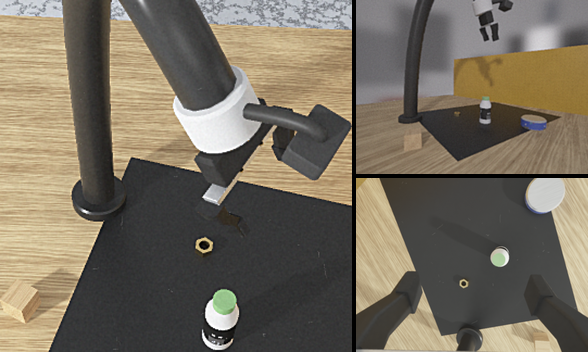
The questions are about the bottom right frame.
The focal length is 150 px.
[request] Which sits further from the lens, the cube seen at (541, 342) or the bottle seen at (499, 256)?
[reply] The cube is the farther one.
[request] How far is the bottle seen at (499, 256) from the cube seen at (541, 342)?
[reply] Straight line: 28.2 centimetres.
[request] Work out how far the can seen at (544, 194) is from the camera's viewpoint.
[reply] Approximately 34.9 centimetres.
